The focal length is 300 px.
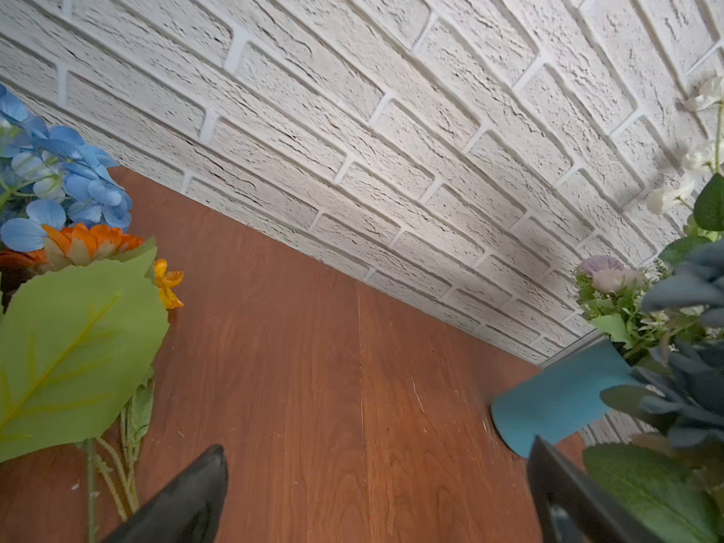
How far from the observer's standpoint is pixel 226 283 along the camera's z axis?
1.268 ft

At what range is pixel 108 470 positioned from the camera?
220 millimetres

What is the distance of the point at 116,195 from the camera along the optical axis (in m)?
0.262

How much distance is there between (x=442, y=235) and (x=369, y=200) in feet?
0.484

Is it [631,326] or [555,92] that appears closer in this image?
[631,326]

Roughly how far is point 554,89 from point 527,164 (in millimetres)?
96

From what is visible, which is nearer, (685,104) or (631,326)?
(631,326)

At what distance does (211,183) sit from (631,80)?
59.4 centimetres

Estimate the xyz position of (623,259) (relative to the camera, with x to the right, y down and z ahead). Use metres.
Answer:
(0.539, -0.023, 0.595)

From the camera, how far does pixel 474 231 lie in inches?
21.27

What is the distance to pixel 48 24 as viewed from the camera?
1.152 feet

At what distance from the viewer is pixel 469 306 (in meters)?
0.657

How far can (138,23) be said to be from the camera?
0.353m

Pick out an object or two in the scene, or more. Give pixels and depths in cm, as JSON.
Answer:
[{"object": "teal pot", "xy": [559, 399], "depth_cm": 42.8}, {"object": "blue hydrangea", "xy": [46, 164], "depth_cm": 24.6}]

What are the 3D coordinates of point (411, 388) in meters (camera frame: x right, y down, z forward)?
(0.075, 0.165, 0.447)

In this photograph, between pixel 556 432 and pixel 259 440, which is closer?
pixel 259 440

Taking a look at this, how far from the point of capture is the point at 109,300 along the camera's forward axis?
203 millimetres

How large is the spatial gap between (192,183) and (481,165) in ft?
1.408
